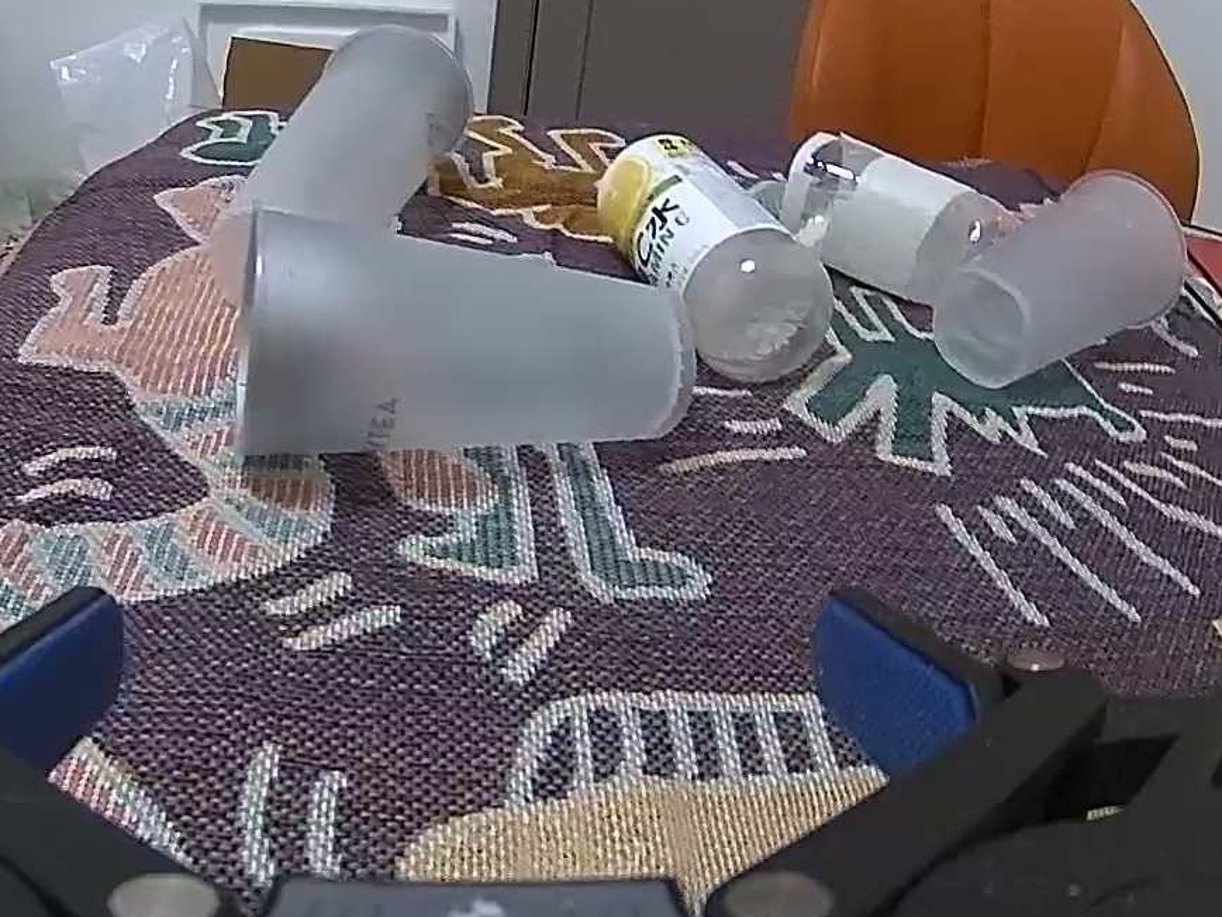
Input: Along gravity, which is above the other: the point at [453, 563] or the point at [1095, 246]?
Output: The point at [1095, 246].
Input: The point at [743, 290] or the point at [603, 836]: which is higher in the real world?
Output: The point at [743, 290].
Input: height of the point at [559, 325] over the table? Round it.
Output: 5 cm.
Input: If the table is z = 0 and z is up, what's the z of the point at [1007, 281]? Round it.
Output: 5 cm.
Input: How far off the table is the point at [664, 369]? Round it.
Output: 4 cm.
